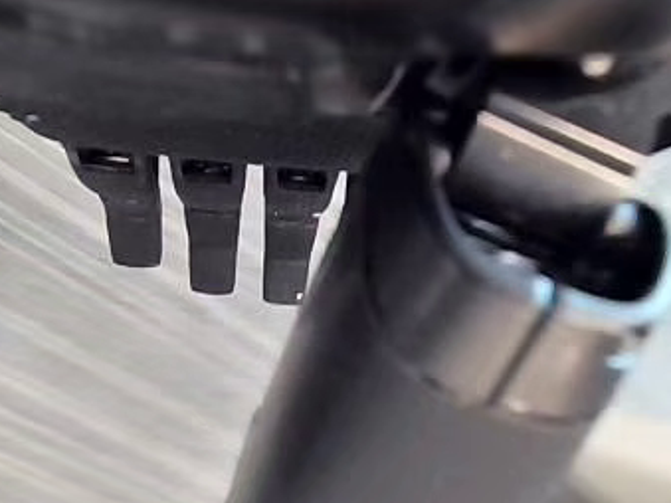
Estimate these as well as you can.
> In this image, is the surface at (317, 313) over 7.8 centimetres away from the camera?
no
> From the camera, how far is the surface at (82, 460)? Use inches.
The depth is 22.8 inches.
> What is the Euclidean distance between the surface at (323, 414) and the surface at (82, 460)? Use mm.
approx 610 millimetres
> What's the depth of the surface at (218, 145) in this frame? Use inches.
Close to 3.1 inches.
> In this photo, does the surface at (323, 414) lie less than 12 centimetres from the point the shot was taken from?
yes
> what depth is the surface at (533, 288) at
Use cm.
5.2 centimetres or so.
